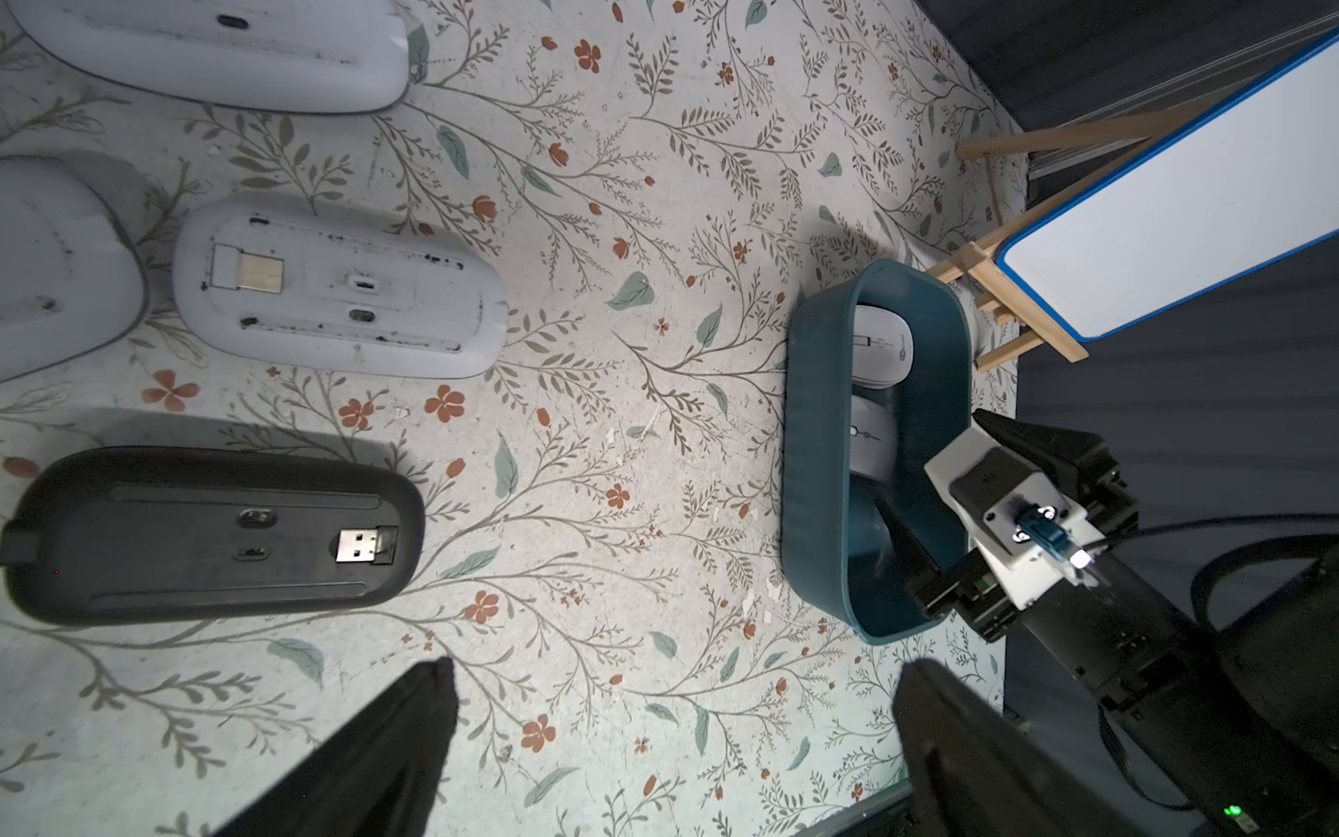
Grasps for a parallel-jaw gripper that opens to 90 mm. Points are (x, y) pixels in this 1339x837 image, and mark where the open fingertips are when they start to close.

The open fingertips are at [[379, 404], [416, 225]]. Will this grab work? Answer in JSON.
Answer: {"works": true}

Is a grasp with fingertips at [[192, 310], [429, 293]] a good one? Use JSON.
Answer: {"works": false, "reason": "too_narrow"}

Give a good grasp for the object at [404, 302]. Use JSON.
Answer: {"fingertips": [[357, 402], [370, 214]]}

